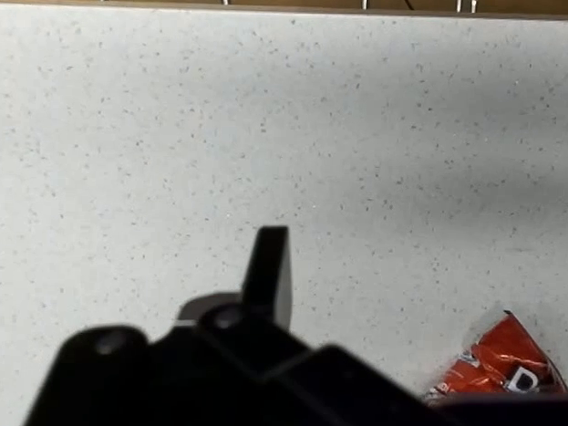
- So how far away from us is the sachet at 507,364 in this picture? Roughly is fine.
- 46 cm
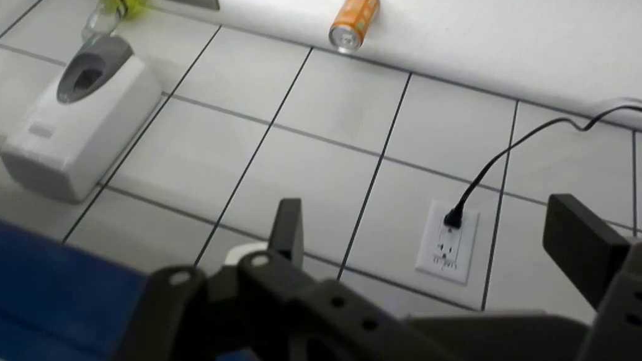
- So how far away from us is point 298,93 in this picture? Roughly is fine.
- 81 cm
